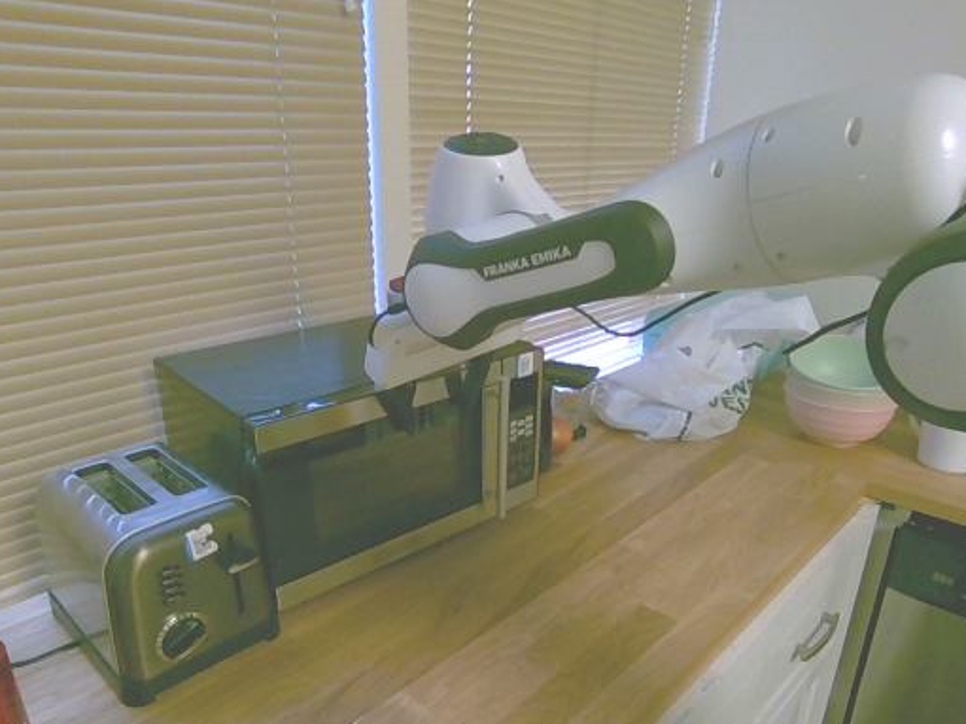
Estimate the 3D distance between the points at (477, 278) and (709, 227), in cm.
18.0
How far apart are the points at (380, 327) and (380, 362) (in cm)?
3.6
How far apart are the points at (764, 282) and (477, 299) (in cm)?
21.0
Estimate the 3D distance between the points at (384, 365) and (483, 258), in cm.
23.4
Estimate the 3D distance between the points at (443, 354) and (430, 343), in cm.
2.7
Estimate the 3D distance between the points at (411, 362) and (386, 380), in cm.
3.3
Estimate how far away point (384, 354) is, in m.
0.764
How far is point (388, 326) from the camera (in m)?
0.757
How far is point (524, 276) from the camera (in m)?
0.550
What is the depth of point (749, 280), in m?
0.491
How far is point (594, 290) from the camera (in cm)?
51.8
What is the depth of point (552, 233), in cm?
52.2
